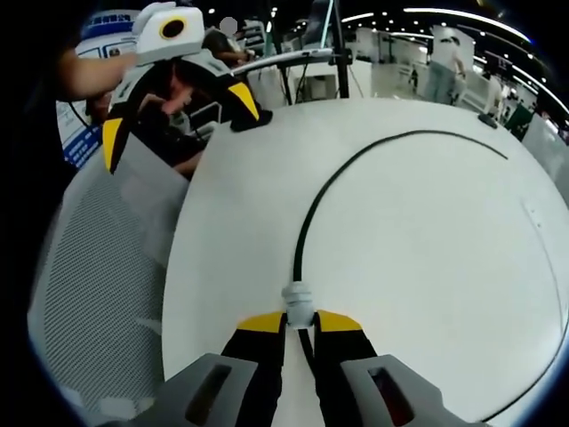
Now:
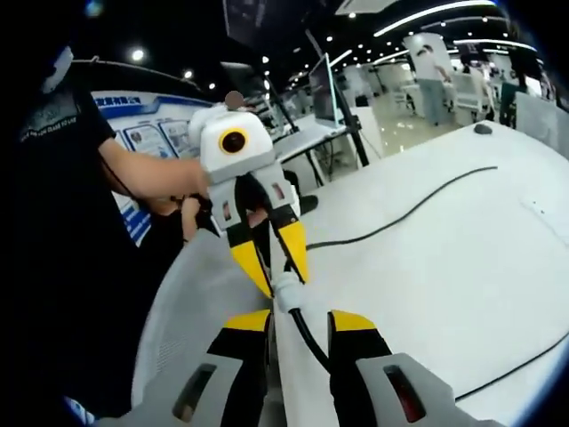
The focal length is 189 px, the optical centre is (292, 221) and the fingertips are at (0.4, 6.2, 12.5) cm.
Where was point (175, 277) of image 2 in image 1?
[78, 187]
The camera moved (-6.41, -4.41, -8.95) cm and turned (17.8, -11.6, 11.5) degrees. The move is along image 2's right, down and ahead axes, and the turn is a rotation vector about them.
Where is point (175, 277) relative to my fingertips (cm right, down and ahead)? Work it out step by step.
Match in image 1: (78, 187)
Lens distortion: too large to triangulate
Estimated depth ≈ 27.2 cm
Right of the camera ≈ -20.4 cm
Down from the camera ≈ 9.9 cm
From the fingertips = (right, down, depth) - fingertips = (-20.4, 9.9, 27.2) - (0.4, 6.2, 12.5) = (-20.8, 3.7, 14.7) cm
Between the fingers? no
